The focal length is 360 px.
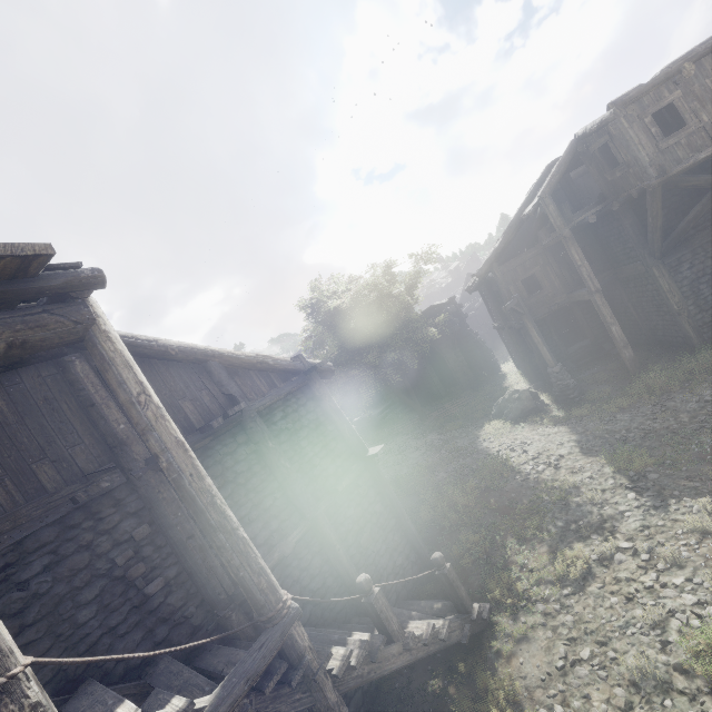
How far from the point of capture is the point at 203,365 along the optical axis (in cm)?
808

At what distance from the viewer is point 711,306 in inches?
540

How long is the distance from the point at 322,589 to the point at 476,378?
23317 mm

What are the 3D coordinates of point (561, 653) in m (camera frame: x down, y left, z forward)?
(5.28, -3.64, 6.32)

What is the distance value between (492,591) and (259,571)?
5986 mm

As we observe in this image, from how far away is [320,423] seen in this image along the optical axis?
970 cm

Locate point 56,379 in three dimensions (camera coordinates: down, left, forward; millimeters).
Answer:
(409, 5129, 6090)

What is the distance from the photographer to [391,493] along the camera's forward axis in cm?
1015

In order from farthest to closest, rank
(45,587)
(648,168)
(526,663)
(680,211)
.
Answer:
(680,211)
(648,168)
(526,663)
(45,587)

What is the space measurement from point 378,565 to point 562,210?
1496 centimetres

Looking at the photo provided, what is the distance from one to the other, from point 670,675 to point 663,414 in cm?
847

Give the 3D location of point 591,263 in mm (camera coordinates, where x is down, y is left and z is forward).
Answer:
(-4403, -11153, 16875)

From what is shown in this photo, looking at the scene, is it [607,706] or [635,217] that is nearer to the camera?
[607,706]

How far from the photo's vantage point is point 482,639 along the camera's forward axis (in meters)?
7.41

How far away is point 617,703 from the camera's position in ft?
17.4

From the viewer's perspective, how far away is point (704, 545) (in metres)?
6.78

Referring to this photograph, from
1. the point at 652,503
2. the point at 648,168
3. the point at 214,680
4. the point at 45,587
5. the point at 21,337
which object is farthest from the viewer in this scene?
the point at 648,168

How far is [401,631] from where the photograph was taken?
6074mm

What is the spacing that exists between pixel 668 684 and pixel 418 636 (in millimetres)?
3614

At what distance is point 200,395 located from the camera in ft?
25.5

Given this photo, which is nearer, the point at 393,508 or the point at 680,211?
the point at 393,508

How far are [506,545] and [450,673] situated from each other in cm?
347

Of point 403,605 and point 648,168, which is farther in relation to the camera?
point 648,168
